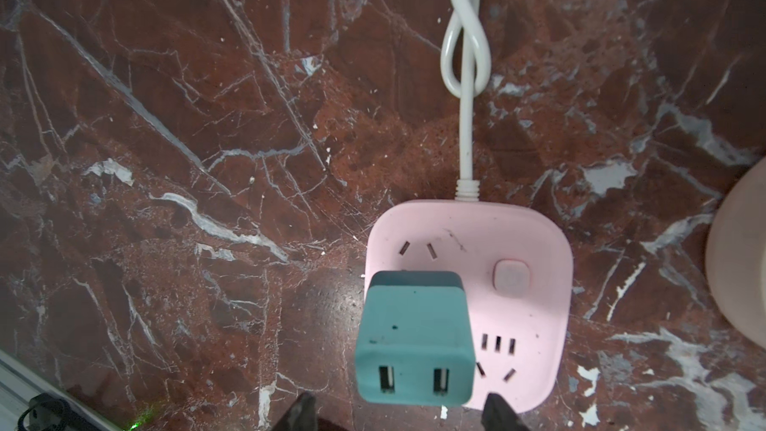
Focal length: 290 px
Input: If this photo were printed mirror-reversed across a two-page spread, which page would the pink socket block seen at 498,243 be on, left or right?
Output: left
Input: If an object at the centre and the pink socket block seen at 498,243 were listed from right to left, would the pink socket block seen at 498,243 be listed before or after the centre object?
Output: before
